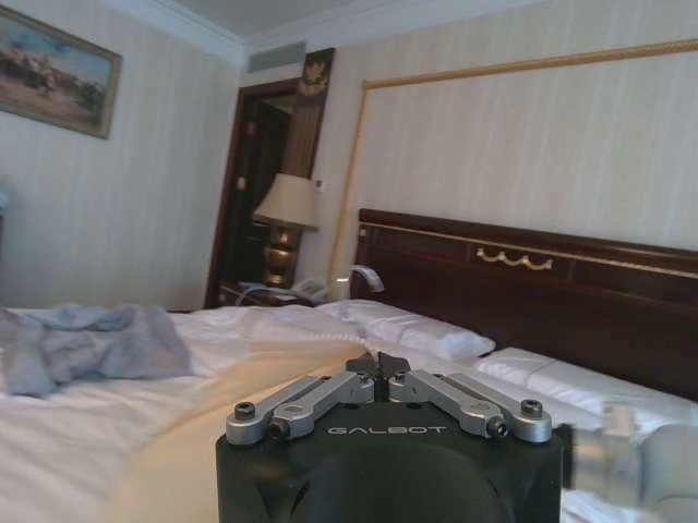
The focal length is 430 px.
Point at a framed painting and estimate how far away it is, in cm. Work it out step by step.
Position in the image: (59, 81)
Edges: (40, 120), (65, 33)
Apparent span = sqrt((65 - 40)^2 + (120 - 33)^2) = 91 px
Real span ≈ 59.8 cm
Depth = focal length * real span / apparent span = 430 * 59.8 / 91 = 282.6 cm
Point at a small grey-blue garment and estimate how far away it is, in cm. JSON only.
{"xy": [63, 343], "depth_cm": 94.4}
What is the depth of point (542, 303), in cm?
188.3
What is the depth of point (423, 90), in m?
2.439
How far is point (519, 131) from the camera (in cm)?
205.2
